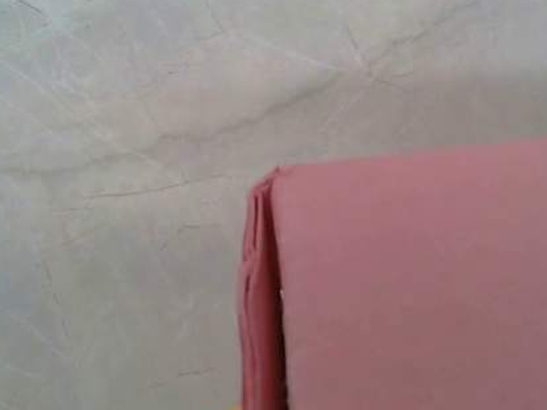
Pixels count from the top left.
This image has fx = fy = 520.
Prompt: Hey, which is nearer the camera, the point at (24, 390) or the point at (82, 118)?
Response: Between the point at (82, 118) and the point at (24, 390), the nearer to the camera turns out to be the point at (24, 390).

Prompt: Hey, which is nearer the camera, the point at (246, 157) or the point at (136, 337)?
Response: Between the point at (136, 337) and the point at (246, 157), the nearer to the camera turns out to be the point at (136, 337).

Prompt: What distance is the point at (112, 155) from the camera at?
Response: Along the camera's viewing axis, the point at (112, 155) is 16.6 cm out.

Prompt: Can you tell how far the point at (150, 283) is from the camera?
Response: The z-distance from the camera to the point at (150, 283) is 14.7 cm.

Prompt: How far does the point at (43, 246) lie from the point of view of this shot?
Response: By my estimate, the point at (43, 246) is 15.4 cm from the camera.

